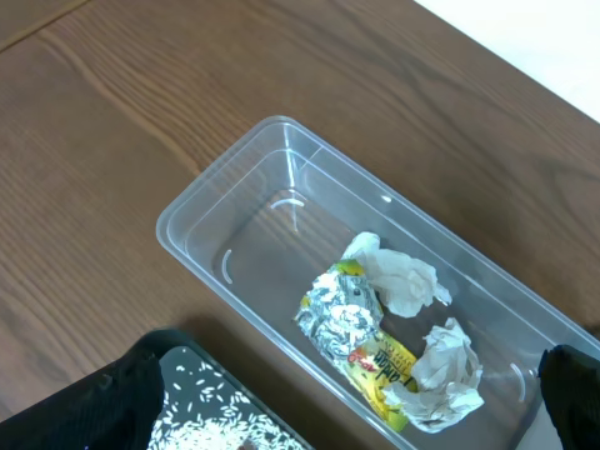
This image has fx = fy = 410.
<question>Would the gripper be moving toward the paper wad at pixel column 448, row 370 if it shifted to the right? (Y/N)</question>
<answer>Y</answer>
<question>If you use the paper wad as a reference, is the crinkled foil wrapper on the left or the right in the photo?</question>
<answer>Left</answer>
